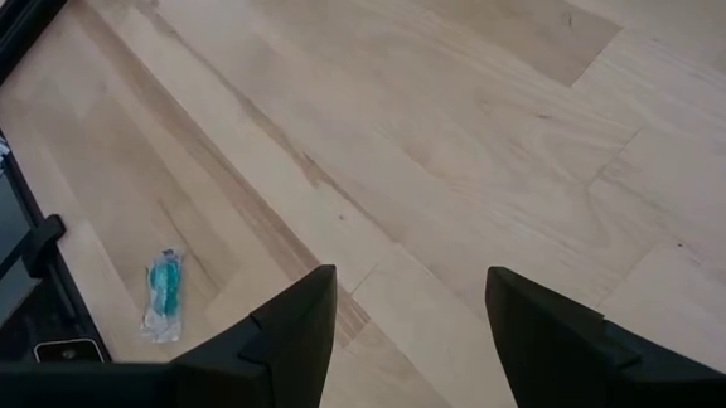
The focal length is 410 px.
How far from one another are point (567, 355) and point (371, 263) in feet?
0.656

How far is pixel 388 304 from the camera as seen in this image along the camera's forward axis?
0.253 meters

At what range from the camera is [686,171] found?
0.681 ft

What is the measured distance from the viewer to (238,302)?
0.298 metres

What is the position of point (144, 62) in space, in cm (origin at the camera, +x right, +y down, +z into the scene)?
(-22.4, -14.5, 42.2)

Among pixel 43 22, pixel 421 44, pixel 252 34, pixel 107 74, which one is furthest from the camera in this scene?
pixel 43 22

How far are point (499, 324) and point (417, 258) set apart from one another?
0.520ft

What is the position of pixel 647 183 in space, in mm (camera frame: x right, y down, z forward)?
(153, -11, 214)

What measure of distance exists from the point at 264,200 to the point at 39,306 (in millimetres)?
246

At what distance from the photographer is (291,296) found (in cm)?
8.3

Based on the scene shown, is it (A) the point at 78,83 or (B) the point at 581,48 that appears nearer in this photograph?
(B) the point at 581,48

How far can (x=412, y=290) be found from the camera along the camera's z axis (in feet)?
0.819

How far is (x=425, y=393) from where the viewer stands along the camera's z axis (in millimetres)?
230

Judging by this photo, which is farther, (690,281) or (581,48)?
(581,48)

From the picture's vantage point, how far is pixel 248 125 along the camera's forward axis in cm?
34.1

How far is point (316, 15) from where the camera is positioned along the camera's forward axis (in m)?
0.344

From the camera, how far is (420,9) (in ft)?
0.996

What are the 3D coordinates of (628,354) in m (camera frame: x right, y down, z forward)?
(0.040, 0.023, 0.060)

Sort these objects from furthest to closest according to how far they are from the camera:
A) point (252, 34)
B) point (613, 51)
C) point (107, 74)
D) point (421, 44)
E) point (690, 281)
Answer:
point (107, 74) > point (252, 34) > point (421, 44) > point (613, 51) > point (690, 281)

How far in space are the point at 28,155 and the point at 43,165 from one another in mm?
37

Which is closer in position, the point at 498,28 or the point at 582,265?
the point at 582,265

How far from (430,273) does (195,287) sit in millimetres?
185

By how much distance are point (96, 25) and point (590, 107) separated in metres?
0.525
